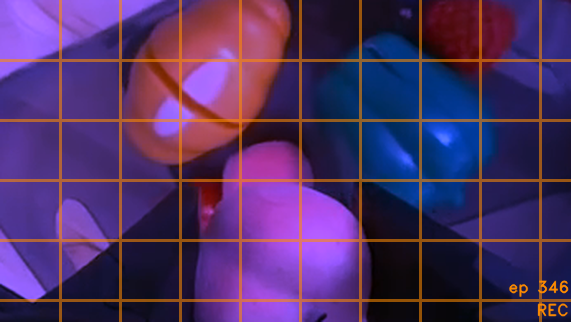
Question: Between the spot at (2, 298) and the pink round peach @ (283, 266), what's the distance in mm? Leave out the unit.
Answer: 220

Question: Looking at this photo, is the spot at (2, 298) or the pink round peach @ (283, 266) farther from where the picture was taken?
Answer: spot at (2, 298)

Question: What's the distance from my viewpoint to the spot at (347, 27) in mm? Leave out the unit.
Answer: 187

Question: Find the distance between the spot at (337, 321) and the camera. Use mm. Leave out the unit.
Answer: 91

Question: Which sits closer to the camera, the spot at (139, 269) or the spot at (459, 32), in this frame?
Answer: spot at (139, 269)

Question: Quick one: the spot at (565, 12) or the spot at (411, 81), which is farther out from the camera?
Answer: spot at (565, 12)

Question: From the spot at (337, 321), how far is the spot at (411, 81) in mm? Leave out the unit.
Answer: 86

